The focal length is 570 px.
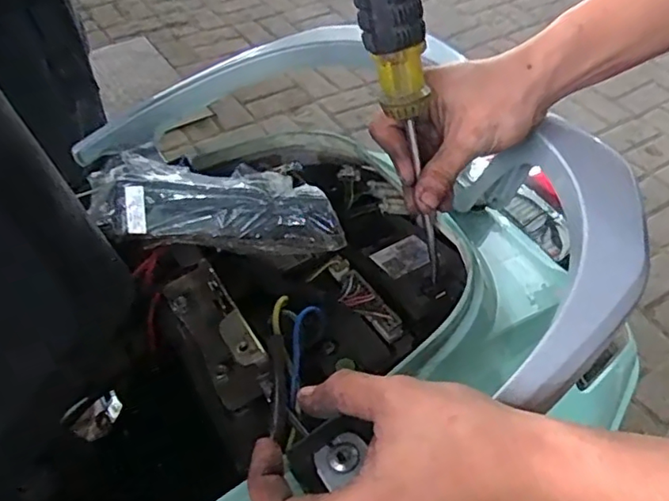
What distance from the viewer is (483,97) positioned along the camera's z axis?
34.1cm

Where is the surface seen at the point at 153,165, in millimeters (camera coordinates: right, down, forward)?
(-116, -54, 377)

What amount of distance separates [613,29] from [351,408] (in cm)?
26.6

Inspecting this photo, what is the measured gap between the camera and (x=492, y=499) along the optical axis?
0.209m

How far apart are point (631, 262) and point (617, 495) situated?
5.23 inches

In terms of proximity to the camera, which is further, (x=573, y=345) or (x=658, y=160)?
(x=658, y=160)

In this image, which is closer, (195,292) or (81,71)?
(195,292)

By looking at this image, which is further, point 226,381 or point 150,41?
point 150,41

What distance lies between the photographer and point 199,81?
483 millimetres

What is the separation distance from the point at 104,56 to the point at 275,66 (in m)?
1.929

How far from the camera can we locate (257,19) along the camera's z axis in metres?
2.427

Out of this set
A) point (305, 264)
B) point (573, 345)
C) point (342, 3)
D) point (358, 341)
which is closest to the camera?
point (573, 345)

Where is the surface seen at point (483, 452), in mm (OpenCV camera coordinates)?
(58, 78, 214)

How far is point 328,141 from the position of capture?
46.8cm

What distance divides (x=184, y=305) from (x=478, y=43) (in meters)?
2.136

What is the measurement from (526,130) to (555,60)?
1.66 inches

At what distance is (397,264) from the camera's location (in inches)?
17.23

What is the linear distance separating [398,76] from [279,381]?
0.620ft

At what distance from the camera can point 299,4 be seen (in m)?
2.542

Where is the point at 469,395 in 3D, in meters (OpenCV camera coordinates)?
(0.056, 0.060, 0.231)

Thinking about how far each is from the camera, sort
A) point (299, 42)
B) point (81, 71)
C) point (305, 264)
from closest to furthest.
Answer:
point (305, 264)
point (299, 42)
point (81, 71)

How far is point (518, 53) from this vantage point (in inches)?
13.52

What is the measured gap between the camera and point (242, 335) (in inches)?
13.62
